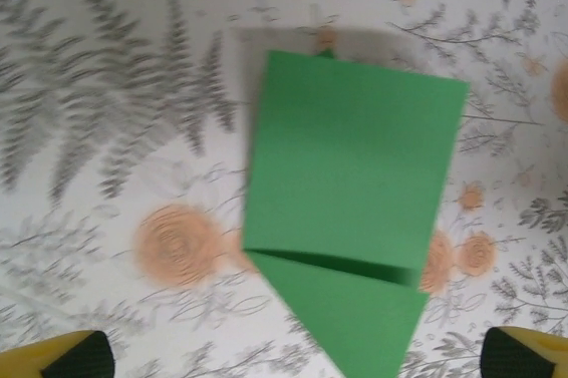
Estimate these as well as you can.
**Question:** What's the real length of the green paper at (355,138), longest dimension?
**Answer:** 0.14 metres.

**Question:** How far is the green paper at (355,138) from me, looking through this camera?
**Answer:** 0.19 metres.

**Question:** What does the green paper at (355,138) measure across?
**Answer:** 0.10 metres.

